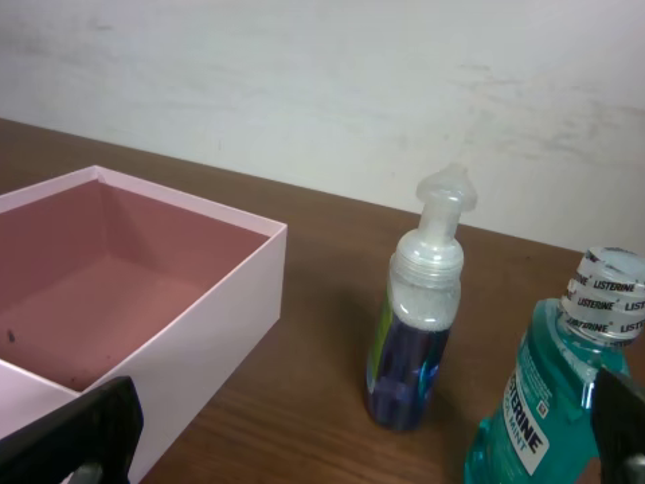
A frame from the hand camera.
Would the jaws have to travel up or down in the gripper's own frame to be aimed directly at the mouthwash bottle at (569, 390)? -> Down
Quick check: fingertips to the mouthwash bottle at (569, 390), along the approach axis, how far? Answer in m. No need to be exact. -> 0.07 meters
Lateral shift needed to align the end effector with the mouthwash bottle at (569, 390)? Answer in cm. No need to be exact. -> Right: 9 centimeters
